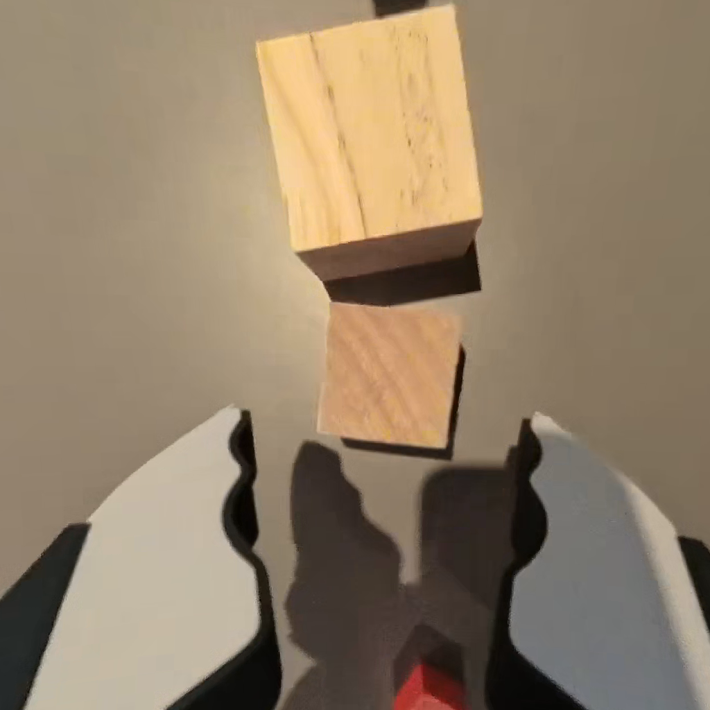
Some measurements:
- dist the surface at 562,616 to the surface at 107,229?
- 7.8 in.
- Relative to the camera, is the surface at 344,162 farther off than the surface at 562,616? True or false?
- True.
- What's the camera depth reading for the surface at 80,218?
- 8.5 in.
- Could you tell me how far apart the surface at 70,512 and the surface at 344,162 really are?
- 6.3 in.
